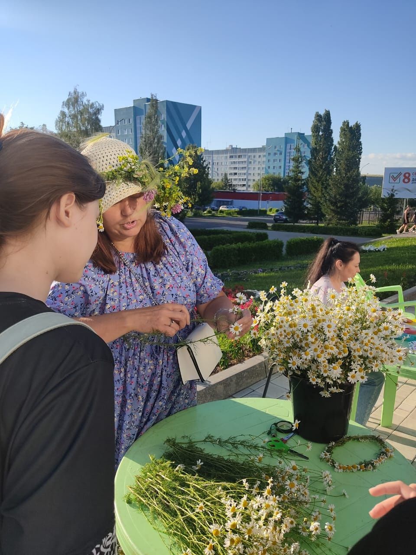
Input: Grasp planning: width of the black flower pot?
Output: 0.21 m
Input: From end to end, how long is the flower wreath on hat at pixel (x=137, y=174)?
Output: 0.34 m
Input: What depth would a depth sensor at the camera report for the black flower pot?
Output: 1.51 m
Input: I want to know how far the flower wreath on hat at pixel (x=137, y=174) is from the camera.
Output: 1.56 m
